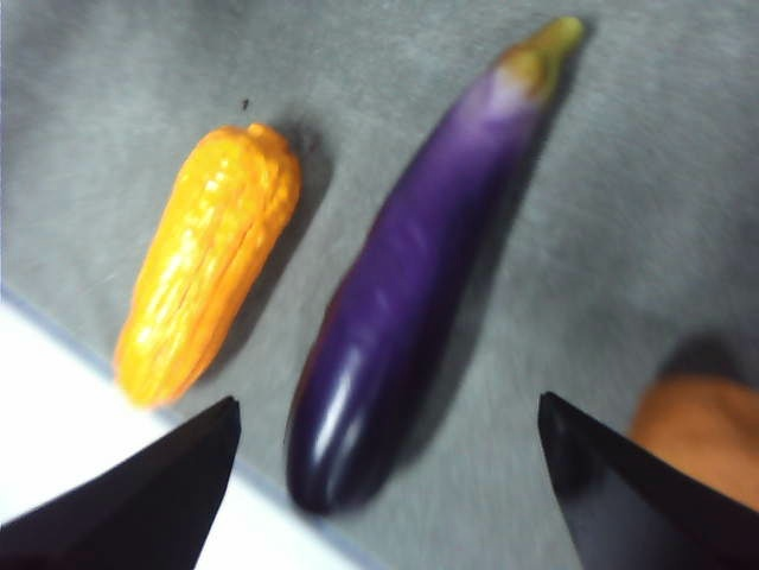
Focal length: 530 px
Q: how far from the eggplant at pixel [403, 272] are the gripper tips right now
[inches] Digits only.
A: 2.7
